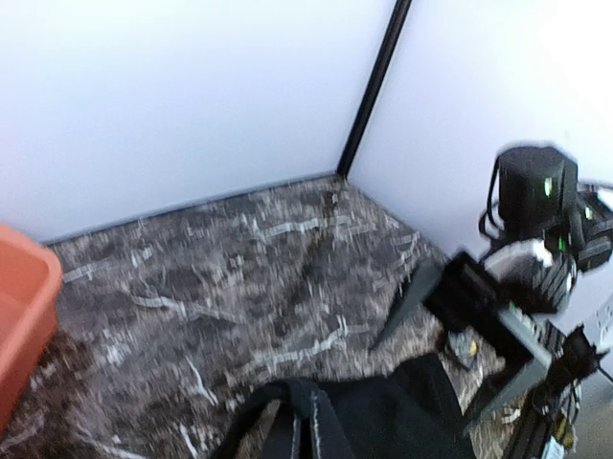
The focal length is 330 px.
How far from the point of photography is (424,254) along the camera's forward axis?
716 millimetres

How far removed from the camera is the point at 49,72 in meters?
0.328

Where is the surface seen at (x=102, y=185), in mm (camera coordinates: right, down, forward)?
(-341, -78, 501)

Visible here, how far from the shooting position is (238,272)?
1.738ft

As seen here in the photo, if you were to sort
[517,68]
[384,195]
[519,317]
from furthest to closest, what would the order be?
[384,195] → [517,68] → [519,317]

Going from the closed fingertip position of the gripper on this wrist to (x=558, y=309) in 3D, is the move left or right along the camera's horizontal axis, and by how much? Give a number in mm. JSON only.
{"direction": "right", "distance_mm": 141}

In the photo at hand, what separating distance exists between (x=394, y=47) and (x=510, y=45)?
316mm

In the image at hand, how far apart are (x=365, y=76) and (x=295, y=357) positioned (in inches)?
28.49

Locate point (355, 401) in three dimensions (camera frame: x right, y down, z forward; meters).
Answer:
(0.071, 0.209, 0.363)

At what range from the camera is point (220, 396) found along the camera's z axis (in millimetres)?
354

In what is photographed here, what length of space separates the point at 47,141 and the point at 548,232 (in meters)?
0.625

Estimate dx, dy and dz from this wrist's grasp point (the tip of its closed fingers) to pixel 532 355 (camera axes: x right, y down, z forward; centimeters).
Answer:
(16.8, 3.7, 9.3)

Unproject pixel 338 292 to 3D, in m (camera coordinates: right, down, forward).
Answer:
(0.069, 0.105, 0.553)

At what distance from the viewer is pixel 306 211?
2.380 feet

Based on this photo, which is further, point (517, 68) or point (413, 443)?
point (517, 68)

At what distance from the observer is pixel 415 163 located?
826mm

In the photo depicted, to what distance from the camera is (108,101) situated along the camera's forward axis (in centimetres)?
42.5

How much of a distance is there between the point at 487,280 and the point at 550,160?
11.3 cm

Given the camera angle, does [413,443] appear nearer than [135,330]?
Yes

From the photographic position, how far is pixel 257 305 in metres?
0.484

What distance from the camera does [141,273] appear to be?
466mm

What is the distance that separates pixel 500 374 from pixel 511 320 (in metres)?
0.054

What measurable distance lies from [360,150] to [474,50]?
444 mm

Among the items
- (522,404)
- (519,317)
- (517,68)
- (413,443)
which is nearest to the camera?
(519,317)

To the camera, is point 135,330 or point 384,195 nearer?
point 135,330

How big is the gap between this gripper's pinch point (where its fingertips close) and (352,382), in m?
0.354

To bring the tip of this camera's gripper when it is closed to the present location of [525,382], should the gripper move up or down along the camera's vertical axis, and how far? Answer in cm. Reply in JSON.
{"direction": "down", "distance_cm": 5.5}
